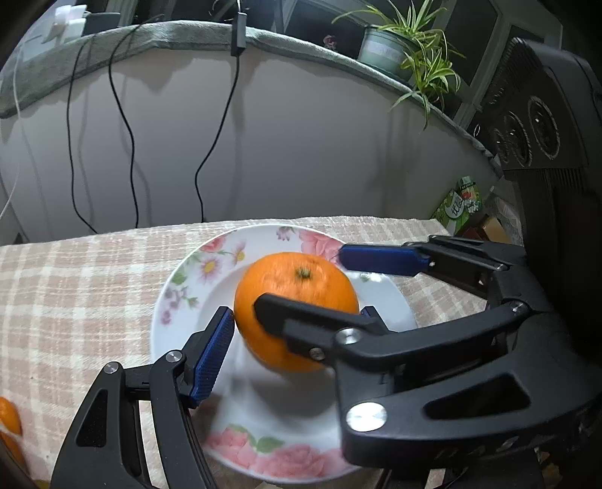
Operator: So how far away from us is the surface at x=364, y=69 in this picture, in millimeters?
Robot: 277
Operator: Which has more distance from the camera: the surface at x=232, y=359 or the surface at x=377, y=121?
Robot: surface at x=377, y=121
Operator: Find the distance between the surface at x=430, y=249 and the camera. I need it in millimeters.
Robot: 116
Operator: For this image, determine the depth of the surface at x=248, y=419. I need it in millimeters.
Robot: 99
